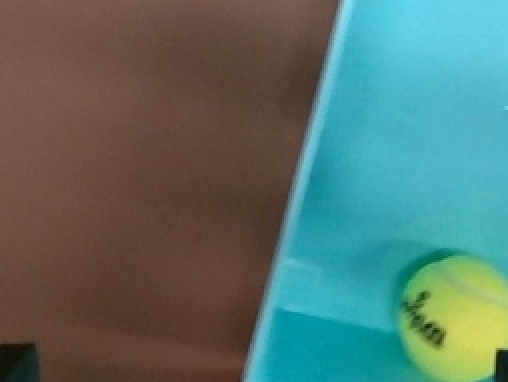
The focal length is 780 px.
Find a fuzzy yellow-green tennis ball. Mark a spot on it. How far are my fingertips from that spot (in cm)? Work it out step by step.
Where the fingertips would meet: pixel (274, 368), depth ≈ 16.4 cm
Fuzzy yellow-green tennis ball: pixel (461, 309), depth ≈ 40.8 cm
Forward = object depth - fingertip depth = 40.8 - 16.4 = 24.4 cm
Right of the fingertips ≈ 8.3 cm
Down from the fingertips ≈ 5.8 cm
Straight-line distance = √(forward² + right² + down²) = √(24.4² + 8.3² + 5.8²) = 26.4 cm
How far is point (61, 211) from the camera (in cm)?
44.3
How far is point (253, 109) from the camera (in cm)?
43.7
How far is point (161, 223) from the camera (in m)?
0.447
